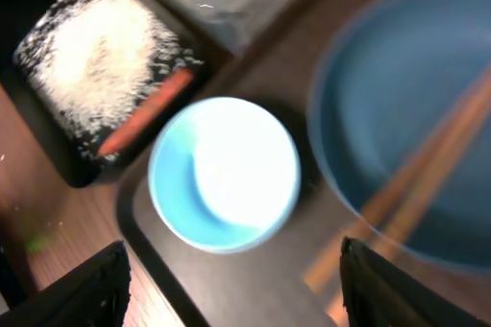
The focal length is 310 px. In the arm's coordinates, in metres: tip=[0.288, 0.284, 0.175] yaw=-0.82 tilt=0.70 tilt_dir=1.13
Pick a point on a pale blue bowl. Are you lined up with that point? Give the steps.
Pale blue bowl: at (223, 172)
Spot straight below the gripper: (292, 238)
Error right in the picture ≈ -0.061 m
Error up in the picture ≈ 0.058 m
Picture right, in the arm's axes = (cos(yaw), sin(yaw)) = (cos(-0.82), sin(-0.82)) = (0.682, -0.731)
Picture up, in the arm's axes = (-sin(yaw), cos(yaw)) = (0.731, 0.682)
Move = error right × picture right + error up × picture up = -0.061 × (0.682, -0.731) + 0.058 × (0.731, 0.682) = (0.001, 0.084) m
New position = tip + move = (0.288, 0.284) + (0.001, 0.084) = (0.289, 0.368) m
Length of the move = √(0.001² + 0.084²) = 0.084 m
Lined up (within 0.02 m)? 0.084 ≥ 0.02, so no
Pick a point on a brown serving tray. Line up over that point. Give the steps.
Brown serving tray: at (240, 289)
Spot straight below the gripper: (292, 238)
Error right in the picture ≈ -0.046 m
Error up in the picture ≈ -0.043 m
Picture right, in the arm's axes = (cos(yaw), sin(yaw)) = (cos(-0.82), sin(-0.82)) = (0.682, -0.731)
Picture up, in the arm's axes = (-sin(yaw), cos(yaw)) = (0.731, 0.682)
Move = error right × picture right + error up × picture up = -0.046 × (0.682, -0.731) + (-0.043) × (0.731, 0.682) = (-0.063, 0.004) m
New position = tip + move = (0.288, 0.284) + (-0.063, 0.004) = (0.225, 0.288) m
Length of the move = √((-0.063)² + 0.004²) = 0.063 m
Already lined up (within 0.02 m)? 0.063 ≥ 0.02, so no
